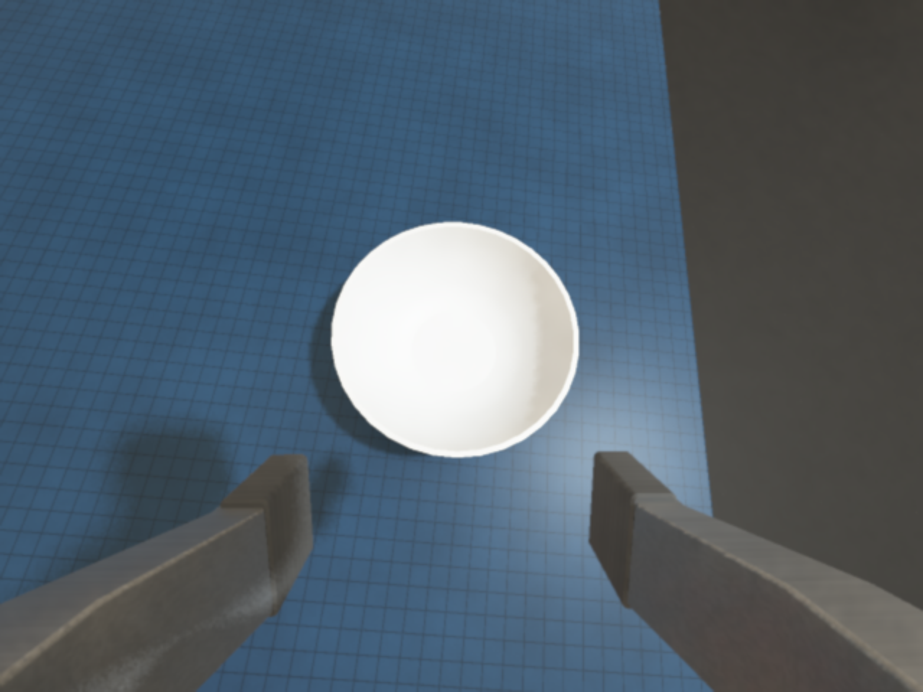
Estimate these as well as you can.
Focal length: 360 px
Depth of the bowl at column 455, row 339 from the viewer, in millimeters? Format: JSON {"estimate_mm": 288}
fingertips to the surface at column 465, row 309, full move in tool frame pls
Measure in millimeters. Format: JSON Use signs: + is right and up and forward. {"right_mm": 11, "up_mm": 32, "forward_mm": 220}
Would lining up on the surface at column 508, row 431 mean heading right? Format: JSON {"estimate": true}
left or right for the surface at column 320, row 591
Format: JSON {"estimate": "left"}
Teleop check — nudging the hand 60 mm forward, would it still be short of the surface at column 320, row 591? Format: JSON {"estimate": true}
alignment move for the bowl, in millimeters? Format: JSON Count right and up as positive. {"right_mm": 3, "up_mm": 9}
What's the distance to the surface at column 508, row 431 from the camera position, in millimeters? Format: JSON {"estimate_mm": 233}
